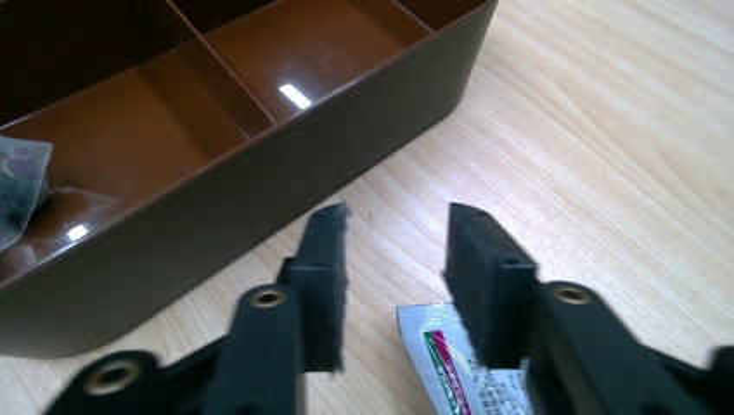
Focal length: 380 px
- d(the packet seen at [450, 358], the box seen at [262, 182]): 9.1 cm
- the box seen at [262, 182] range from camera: 12.7 cm
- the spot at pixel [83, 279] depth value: 10.3 cm
